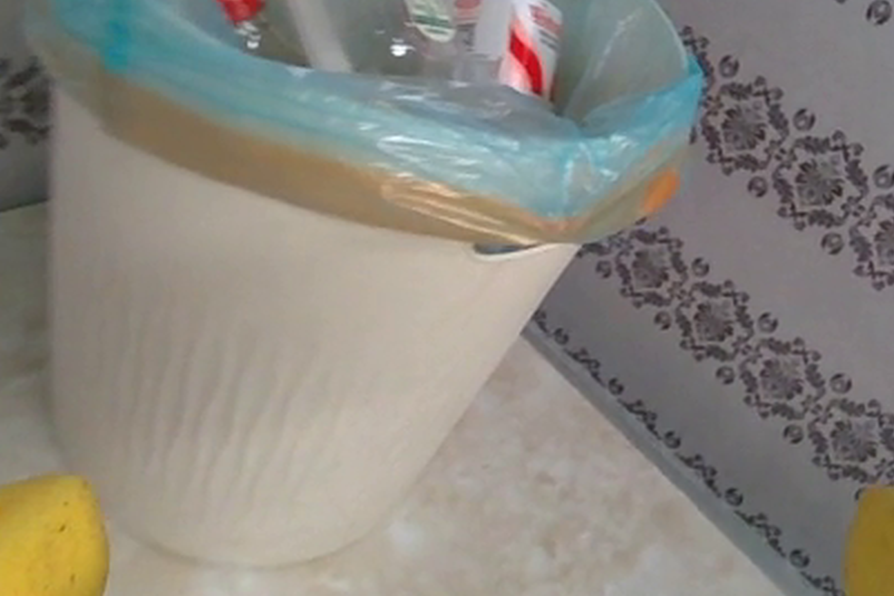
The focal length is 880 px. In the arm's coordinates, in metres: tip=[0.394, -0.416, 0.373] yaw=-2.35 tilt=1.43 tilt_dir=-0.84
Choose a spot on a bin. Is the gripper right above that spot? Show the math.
Bin: at (264, 378)
Where the gripper would land: below the image
Gap right in the image ≈ -0.014 m
Gap up in the image ≈ 0.183 m
Image right, in the arm's axes = (cos(yaw), sin(yaw)) = (cos(-2.35), sin(-2.35)) = (-0.703, -0.711)
Image up, in the arm's axes = (-sin(yaw), cos(yaw)) = (0.711, -0.703)
Move = gap right · image right + gap up · image up = -0.014 · (-0.703, -0.711) + 0.183 · (0.711, -0.703) = (0.140, -0.119) m
Target = tip + move = (0.394, -0.416) + (0.140, -0.119) = (0.534, -0.535) m
Distance to move = √(0.140² + (-0.119)²) = 0.184 m
Lined up (within 0.02 m)? 0.184 ≥ 0.02, so no
